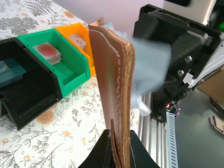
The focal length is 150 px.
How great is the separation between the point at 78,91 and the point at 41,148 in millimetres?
187

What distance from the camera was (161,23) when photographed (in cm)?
16.7

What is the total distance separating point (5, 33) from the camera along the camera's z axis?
1.498 feet

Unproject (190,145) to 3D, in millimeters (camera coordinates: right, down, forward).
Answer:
(300, 236, 565)

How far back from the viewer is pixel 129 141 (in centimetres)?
6.8

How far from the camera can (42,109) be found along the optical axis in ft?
1.13

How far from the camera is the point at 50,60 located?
44.1cm

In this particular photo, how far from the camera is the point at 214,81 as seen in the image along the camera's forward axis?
2.782ft

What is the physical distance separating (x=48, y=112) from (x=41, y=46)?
7.65 inches

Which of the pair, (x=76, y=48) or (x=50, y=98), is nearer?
(x=50, y=98)

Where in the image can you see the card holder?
[111, 77]

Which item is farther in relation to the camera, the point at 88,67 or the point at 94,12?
the point at 94,12

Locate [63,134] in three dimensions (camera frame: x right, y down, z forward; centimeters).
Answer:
(-11.5, 12.2, 36.7)

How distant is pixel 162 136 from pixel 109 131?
496mm

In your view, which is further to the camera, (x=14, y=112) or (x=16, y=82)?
(x=16, y=82)

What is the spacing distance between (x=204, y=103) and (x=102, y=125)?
2.189 feet

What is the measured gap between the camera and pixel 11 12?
0.52 meters

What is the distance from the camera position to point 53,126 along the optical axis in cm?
36.7
